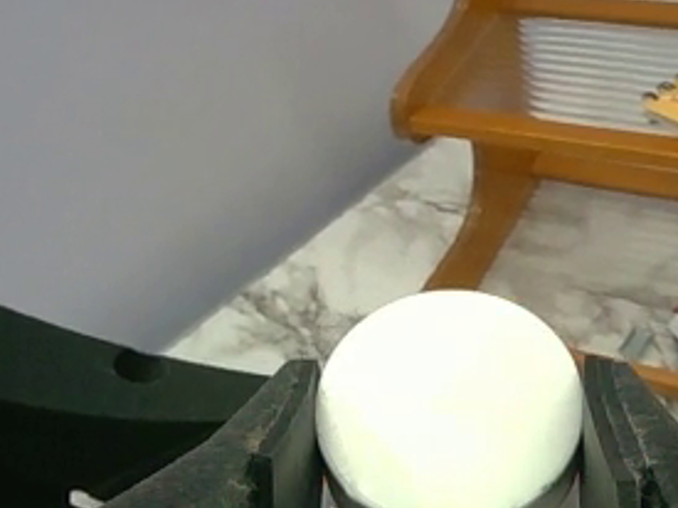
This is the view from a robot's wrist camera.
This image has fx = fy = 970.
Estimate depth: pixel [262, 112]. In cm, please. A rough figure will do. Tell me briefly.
Looking through the camera, pixel [262, 112] is about 73 cm away.
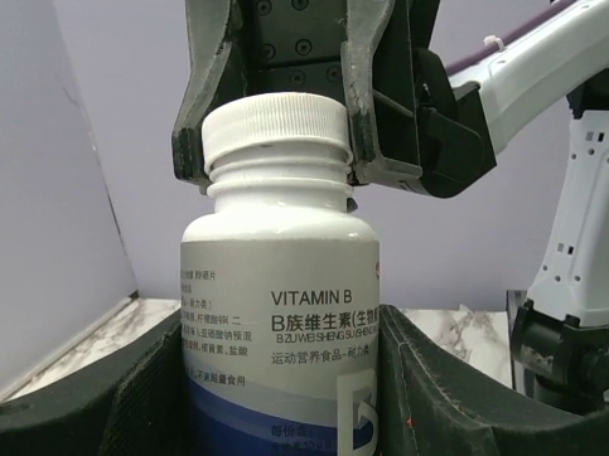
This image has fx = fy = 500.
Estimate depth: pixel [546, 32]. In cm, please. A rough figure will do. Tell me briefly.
Looking through the camera, pixel [546, 32] is about 35 cm away.
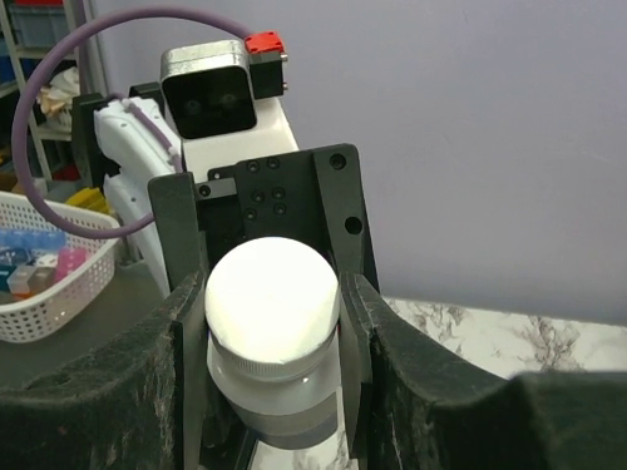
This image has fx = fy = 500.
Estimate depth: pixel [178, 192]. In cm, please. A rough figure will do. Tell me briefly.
Looking through the camera, pixel [178, 192] is about 22 cm away.
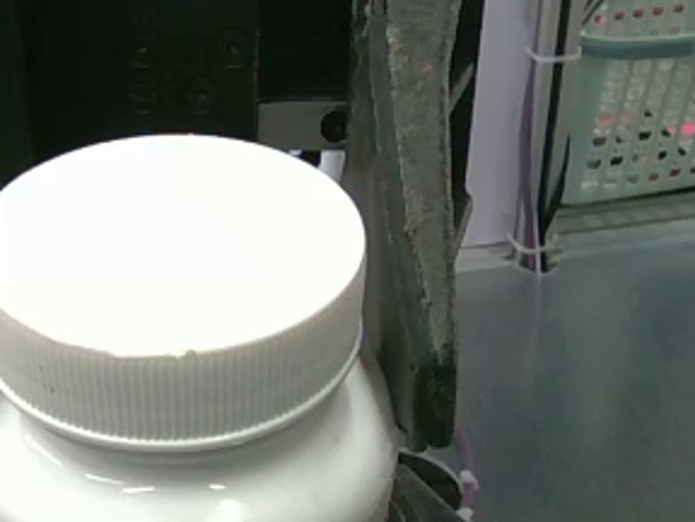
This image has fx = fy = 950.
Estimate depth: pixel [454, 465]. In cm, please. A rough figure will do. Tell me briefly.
Looking through the camera, pixel [454, 465] is about 63 cm away.
